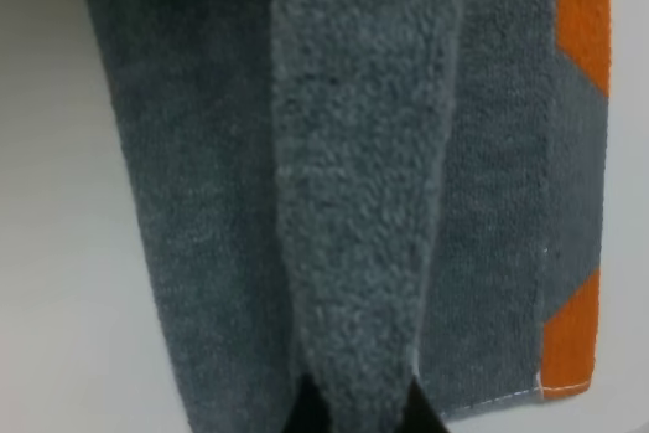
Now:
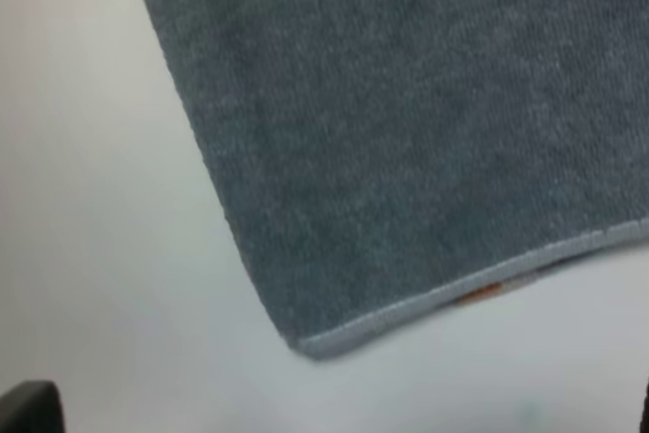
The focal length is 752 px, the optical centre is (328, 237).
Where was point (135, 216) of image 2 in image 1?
[19, 293]
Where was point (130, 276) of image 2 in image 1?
out of view
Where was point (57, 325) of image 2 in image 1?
out of view
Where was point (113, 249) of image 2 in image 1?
out of view
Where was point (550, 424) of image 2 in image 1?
out of view
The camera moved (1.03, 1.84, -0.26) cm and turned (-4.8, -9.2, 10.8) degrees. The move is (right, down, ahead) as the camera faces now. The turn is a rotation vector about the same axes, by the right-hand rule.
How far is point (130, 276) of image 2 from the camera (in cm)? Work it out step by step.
Same point in image 1: out of view, so can't triangulate
Depth ≈ 26.3 cm
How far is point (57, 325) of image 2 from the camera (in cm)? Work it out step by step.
Same point in image 1: out of view, so can't triangulate
Depth ≈ 26.6 cm
